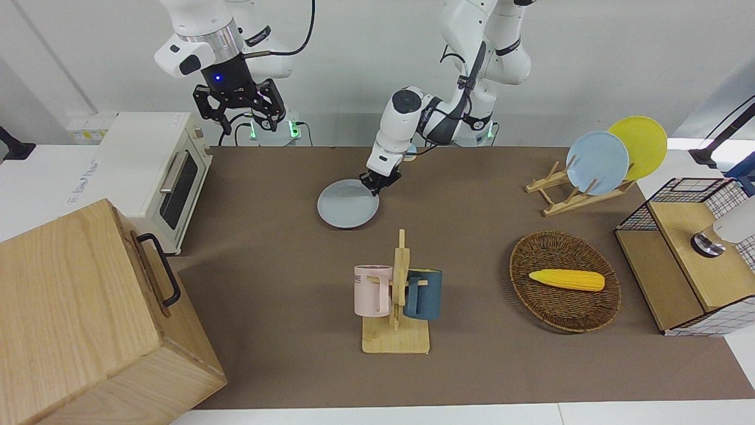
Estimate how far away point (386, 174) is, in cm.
90.5
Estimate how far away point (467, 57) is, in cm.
84.6
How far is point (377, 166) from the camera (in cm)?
90.1
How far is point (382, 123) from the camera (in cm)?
86.9
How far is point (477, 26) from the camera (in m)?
0.824
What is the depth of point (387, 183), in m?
1.071
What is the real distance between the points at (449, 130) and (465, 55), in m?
0.174
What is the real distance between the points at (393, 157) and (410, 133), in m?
0.081
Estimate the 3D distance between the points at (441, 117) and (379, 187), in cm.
29.0
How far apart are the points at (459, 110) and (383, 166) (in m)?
0.229
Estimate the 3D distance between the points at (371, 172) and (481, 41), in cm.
42.1
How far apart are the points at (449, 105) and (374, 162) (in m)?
0.229
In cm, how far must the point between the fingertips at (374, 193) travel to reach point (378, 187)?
4.2
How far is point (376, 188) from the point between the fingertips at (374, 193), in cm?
4.8
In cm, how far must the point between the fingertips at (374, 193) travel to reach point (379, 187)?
4.8
